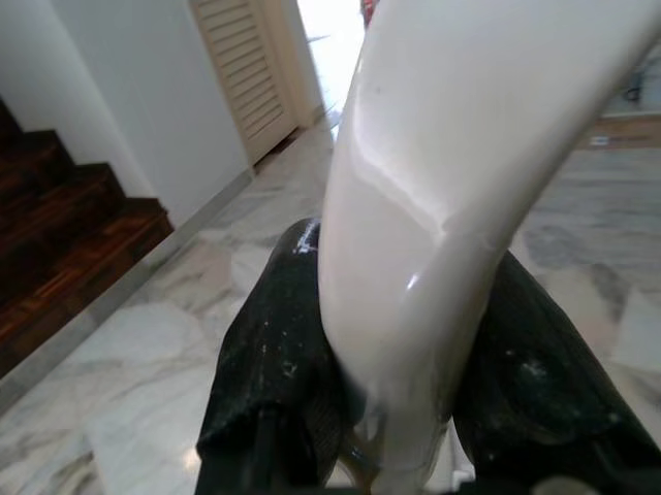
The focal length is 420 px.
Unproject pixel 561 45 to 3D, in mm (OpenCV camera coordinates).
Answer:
(35, -30, 63)

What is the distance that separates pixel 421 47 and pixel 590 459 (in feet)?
0.251

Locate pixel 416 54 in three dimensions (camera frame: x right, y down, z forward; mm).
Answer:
(15, -33, 72)

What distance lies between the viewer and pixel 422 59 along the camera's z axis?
72 mm

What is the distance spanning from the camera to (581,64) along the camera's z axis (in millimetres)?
64

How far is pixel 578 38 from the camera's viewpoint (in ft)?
0.205

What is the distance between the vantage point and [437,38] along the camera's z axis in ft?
0.227

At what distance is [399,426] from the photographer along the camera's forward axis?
6.6cm

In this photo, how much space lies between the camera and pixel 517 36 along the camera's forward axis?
6.4 cm

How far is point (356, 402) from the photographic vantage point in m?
0.063

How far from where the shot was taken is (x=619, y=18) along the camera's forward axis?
0.060m

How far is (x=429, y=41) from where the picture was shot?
0.070 metres

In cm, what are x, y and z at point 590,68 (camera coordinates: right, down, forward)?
(4.0, -2.7, 6.4)
